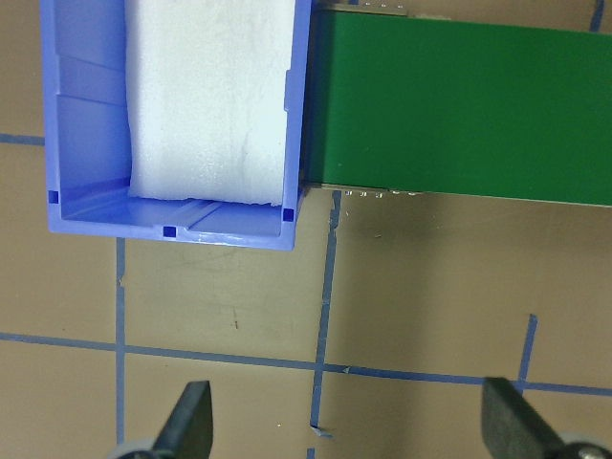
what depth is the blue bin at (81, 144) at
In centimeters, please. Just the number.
37.9

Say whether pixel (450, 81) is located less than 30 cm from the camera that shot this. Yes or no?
no

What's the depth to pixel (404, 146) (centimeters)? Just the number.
40.3

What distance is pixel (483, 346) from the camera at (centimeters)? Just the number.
52.0

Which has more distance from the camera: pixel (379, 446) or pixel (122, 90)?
pixel (379, 446)

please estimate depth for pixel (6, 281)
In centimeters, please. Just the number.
52.3

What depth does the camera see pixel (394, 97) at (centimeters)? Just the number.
39.5

